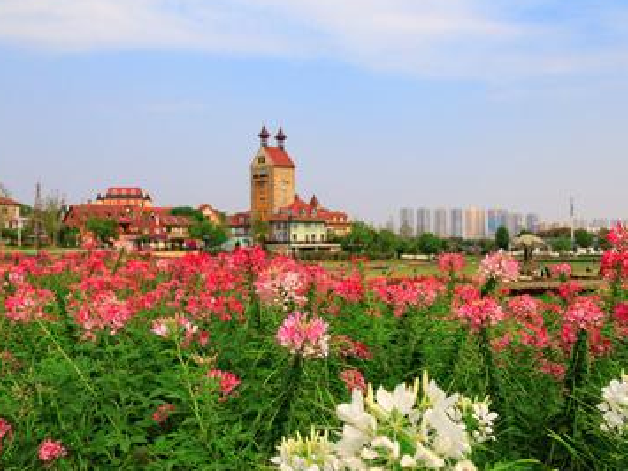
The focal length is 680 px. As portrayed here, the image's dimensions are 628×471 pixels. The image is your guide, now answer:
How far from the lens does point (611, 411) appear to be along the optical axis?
1.77 m

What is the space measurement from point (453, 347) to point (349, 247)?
48.6 m

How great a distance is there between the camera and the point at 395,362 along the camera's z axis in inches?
140

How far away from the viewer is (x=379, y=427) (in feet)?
4.64

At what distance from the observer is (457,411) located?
1610 millimetres

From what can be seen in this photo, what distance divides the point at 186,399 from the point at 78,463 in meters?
0.68

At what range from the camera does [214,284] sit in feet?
16.6

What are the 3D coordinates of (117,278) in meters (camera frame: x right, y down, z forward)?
(-1.60, 0.36, 5.54)

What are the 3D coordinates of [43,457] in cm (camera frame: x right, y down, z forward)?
(-115, 94, 291)

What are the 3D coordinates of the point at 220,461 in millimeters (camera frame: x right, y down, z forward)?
(-380, 914, 2771)

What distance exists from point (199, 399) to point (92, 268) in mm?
4248

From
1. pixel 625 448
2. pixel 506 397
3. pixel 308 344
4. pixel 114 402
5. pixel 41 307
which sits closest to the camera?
pixel 625 448

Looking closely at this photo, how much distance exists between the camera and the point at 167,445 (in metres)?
2.89

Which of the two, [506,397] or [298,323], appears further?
[506,397]

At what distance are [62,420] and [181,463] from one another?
0.76m

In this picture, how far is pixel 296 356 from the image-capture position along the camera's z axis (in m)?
2.35

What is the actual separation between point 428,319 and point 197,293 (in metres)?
1.75

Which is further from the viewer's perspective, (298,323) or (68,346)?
(68,346)

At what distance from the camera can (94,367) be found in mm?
3286

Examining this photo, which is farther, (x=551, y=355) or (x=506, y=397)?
(x=551, y=355)

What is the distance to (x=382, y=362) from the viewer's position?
3.52m

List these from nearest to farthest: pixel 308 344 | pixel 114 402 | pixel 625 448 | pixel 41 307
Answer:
1. pixel 625 448
2. pixel 308 344
3. pixel 114 402
4. pixel 41 307

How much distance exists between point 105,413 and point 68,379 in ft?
1.10
